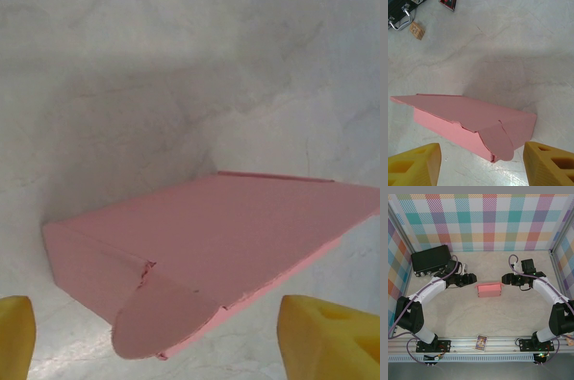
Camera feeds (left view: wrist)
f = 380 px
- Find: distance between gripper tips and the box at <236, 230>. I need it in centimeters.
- 9.6 cm
